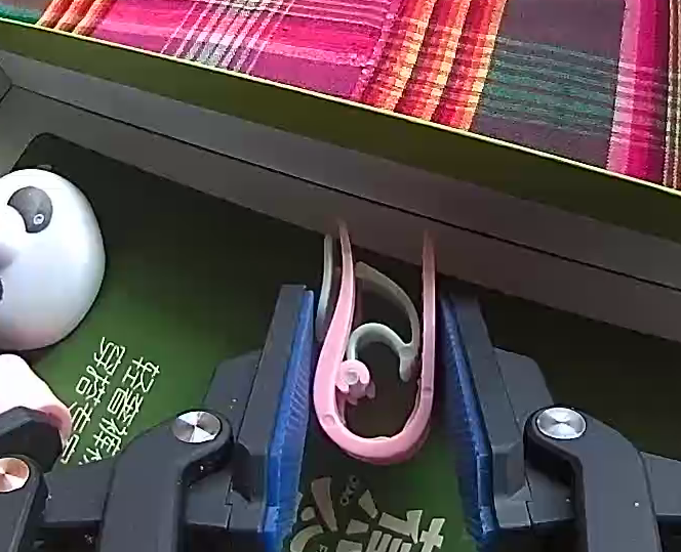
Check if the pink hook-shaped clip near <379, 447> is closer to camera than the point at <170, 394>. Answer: yes
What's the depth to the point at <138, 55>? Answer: Depth: 133 mm.
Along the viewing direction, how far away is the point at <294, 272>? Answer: Its depth is about 143 mm.
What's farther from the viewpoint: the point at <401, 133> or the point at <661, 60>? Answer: My answer is the point at <661, 60>.
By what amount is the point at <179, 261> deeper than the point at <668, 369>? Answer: 28 mm more distance.
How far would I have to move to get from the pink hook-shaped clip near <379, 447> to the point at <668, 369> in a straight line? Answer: Straight line: 63 mm.
